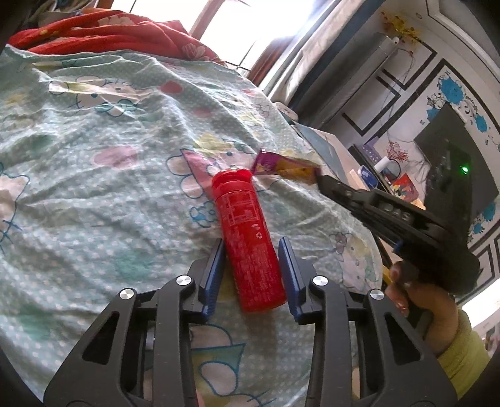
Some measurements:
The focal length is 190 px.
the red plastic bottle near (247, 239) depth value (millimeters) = 107
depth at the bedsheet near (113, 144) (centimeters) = 12.0
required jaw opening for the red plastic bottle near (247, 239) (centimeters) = 2.7
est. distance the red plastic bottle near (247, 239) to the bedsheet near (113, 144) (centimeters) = 12.6
